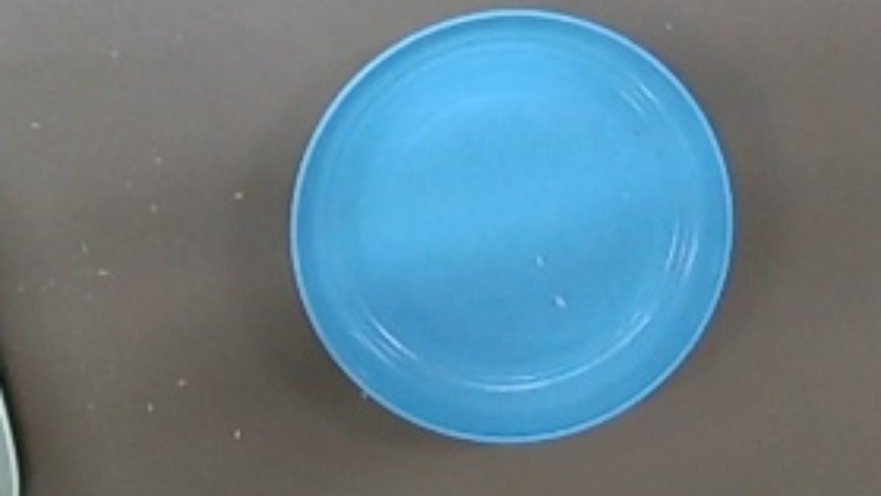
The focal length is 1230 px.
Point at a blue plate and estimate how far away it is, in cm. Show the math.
Location: (513, 210)
Endpoints: (292, 225), (731, 225)
Size in pixels = 731 − 292 = 439 px
Actual size ≈ 19.9 cm
Distance from the camera = focal length × actual size ÷ size in pixels = 1230 × 19.9 ÷ 439 = 55.8 cm
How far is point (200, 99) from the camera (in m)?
0.557
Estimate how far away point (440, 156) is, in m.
0.557
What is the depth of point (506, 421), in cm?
56.5
